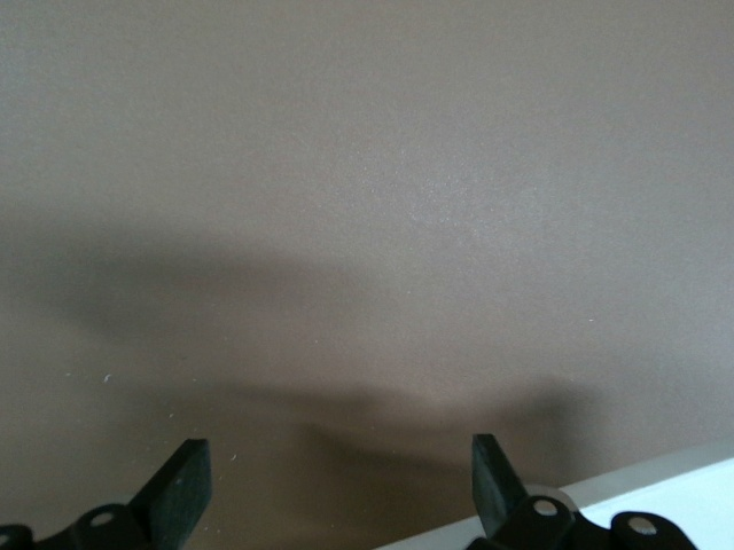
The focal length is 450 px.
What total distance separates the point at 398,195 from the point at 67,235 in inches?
5.43

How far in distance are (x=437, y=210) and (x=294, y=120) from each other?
72mm

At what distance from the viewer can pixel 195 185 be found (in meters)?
0.183

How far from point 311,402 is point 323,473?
0.115ft

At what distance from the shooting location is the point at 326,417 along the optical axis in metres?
0.201

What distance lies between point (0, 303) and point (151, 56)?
118mm

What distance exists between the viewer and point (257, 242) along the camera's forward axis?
18.9cm

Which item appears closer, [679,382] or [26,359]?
[26,359]

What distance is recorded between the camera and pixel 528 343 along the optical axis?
0.207 metres

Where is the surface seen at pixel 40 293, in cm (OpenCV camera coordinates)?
(-13.6, 0.6, 18.2)

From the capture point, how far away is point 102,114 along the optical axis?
0.176 m

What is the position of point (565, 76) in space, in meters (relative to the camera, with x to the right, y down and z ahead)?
(0.086, -0.090, 0.195)

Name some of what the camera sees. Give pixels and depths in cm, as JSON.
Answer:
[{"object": "drawer", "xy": [671, 504], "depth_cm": 19.5}]

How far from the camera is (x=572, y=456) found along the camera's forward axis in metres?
0.217

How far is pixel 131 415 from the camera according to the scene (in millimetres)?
192

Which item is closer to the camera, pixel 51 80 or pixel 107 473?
pixel 51 80

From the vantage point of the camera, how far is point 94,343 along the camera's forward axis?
0.186 metres
